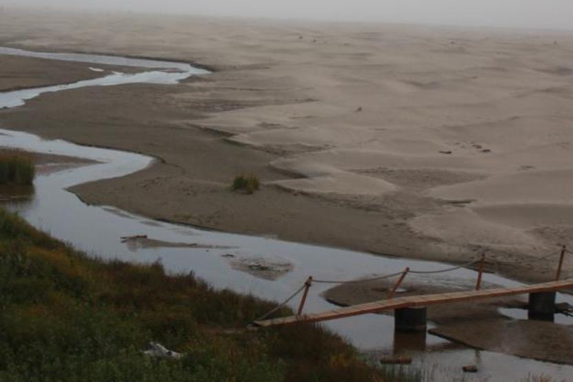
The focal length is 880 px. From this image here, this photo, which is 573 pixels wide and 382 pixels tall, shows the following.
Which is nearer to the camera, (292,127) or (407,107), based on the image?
(292,127)

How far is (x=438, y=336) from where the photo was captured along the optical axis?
43.5ft

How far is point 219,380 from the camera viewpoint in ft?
26.6

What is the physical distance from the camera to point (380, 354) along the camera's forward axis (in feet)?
39.9

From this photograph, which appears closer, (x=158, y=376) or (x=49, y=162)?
(x=158, y=376)

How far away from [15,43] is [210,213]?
2317 inches

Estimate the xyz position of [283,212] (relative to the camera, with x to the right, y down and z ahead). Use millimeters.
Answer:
(-99, 453, 20110)

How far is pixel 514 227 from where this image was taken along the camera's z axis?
19517mm

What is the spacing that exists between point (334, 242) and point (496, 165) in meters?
9.05

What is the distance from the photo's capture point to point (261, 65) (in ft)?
178

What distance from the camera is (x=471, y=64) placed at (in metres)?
56.3

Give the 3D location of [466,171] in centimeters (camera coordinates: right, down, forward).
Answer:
(490, -58, 2484)

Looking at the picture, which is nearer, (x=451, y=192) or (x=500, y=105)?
(x=451, y=192)

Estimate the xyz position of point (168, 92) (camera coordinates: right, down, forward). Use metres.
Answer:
(-5.45, -4.53, 40.19)

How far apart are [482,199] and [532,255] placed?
4.24 metres

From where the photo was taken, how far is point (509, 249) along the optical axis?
1793 centimetres

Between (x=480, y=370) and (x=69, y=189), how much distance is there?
1263 cm

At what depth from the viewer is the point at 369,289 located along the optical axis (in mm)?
15077

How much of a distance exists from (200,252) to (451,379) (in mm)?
6854

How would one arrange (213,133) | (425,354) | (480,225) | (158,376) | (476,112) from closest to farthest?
(158,376) < (425,354) < (480,225) < (213,133) < (476,112)

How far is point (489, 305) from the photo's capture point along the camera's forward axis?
1473 cm

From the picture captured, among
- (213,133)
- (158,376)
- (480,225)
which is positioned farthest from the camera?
(213,133)

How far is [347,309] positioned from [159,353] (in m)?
3.84
